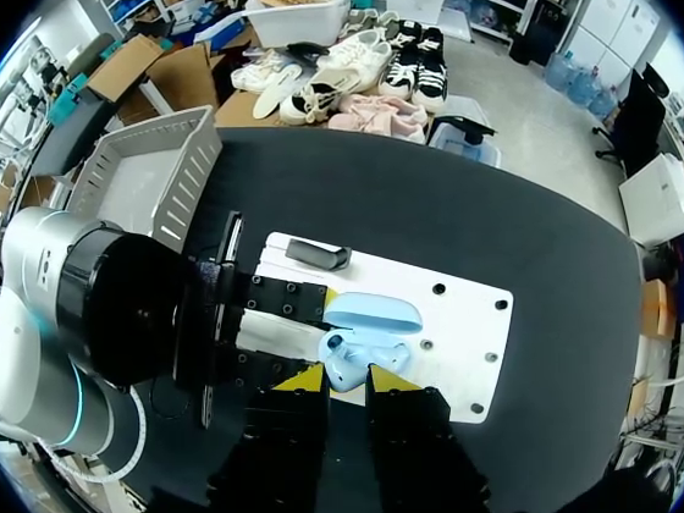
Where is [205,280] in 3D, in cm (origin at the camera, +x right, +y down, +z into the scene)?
(-7.5, 1.2, 12.7)

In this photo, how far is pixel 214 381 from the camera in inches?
4.60

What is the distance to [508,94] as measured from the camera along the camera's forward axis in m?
1.384

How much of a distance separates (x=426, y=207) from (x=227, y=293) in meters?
0.252

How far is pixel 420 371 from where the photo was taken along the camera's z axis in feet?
0.784

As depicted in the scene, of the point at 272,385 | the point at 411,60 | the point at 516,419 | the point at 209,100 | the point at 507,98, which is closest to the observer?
the point at 272,385

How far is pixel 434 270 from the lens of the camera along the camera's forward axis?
0.277 m

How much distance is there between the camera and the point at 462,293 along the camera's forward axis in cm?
25.9

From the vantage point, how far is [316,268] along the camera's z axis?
27.9 cm

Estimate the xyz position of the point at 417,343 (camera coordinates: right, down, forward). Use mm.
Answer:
(78, 90, 248)

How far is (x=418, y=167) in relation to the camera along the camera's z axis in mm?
318

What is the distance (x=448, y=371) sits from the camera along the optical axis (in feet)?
0.775

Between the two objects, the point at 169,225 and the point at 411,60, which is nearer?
the point at 169,225

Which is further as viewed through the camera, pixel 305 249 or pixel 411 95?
pixel 411 95

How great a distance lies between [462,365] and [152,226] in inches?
14.93

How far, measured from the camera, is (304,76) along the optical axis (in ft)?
2.184

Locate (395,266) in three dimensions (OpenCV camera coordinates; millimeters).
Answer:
(57, 11, 273)

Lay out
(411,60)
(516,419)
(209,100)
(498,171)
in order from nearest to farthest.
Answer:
(516,419) < (498,171) < (411,60) < (209,100)

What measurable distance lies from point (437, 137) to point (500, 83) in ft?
4.210

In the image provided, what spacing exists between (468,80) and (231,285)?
83.88 inches

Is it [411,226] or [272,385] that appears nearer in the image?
[272,385]

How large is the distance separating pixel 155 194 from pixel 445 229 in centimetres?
44.7

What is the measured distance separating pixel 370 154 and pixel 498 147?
53.85 inches
